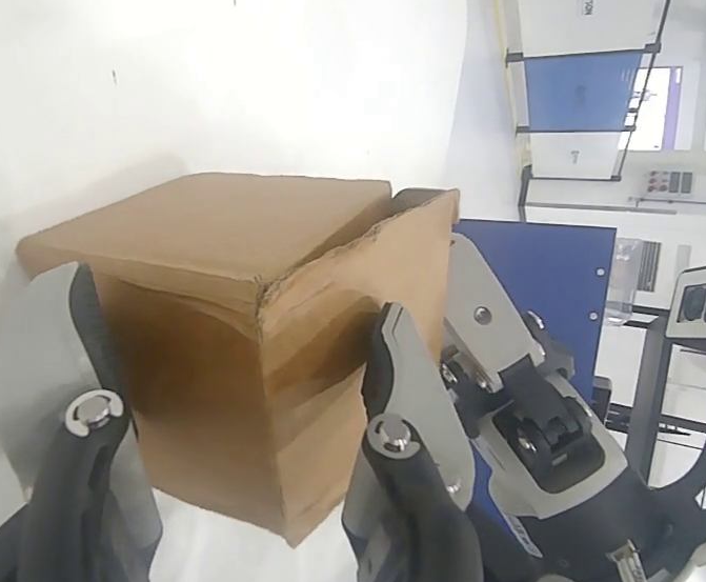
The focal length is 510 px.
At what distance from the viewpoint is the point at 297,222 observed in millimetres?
125

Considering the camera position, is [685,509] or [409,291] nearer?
[409,291]

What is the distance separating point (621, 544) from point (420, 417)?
0.148 meters

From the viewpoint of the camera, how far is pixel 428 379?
11.2 cm

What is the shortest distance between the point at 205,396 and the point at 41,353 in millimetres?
35

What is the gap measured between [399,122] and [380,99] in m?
0.048

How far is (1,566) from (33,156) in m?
0.107

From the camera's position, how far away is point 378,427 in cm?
9.3

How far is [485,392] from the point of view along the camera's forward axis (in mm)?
186

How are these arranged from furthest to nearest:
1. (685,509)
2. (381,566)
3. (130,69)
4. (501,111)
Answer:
1. (501,111)
2. (685,509)
3. (130,69)
4. (381,566)

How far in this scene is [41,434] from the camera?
80mm

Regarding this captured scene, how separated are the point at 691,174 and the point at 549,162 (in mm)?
1282

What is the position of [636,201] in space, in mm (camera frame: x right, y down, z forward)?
(2873, -908, 5697)

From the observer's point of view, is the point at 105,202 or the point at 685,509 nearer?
the point at 105,202

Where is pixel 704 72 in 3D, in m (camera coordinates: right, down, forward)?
(3.632, -2.267, 5.804)

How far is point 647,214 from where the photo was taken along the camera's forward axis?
5.524m

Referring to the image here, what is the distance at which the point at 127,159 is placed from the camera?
16.1 cm

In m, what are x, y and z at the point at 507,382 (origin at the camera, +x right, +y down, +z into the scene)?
(0.050, 0.030, 0.174)

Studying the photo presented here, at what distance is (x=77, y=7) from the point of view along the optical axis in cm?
13.6

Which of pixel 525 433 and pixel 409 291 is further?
pixel 525 433

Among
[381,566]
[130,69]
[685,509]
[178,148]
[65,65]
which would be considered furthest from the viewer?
[685,509]

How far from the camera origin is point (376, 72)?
0.362m

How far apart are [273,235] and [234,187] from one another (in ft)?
0.154
